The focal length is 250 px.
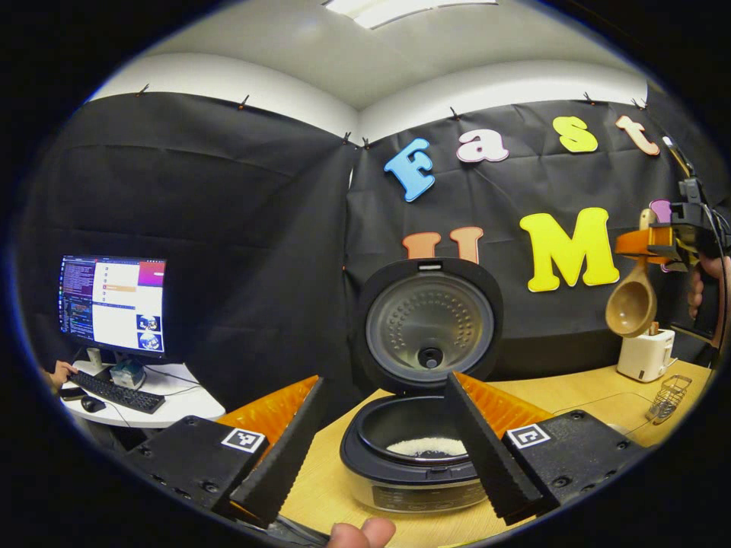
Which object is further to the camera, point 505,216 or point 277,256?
point 277,256

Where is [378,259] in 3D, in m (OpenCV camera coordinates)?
(0.055, -0.066, 0.993)

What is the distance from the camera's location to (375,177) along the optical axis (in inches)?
42.98

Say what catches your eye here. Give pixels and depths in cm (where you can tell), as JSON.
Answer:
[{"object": "small wire rack", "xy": [666, 392]}, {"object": "rice cooker", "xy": [416, 449], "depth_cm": 27.1}, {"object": "table", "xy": [572, 388], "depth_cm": 40.2}, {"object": "white chopstick holder", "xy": [644, 354]}]

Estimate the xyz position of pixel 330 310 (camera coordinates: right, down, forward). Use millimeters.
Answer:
(-149, 178, 1012)

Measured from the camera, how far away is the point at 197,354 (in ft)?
2.062

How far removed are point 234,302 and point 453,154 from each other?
107.1 centimetres

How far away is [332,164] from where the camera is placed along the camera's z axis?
3.458ft

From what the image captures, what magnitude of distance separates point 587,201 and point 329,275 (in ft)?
3.447

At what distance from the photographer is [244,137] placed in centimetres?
69.5

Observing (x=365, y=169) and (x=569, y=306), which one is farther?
(x=365, y=169)

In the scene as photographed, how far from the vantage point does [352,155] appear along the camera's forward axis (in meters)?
1.154

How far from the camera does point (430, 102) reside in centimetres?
118.3

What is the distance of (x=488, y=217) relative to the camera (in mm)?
748

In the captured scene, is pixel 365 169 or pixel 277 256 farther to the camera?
pixel 365 169

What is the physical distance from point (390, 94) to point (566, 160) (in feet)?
5.281

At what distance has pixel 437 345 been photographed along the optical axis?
1.114ft

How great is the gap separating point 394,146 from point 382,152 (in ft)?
0.233
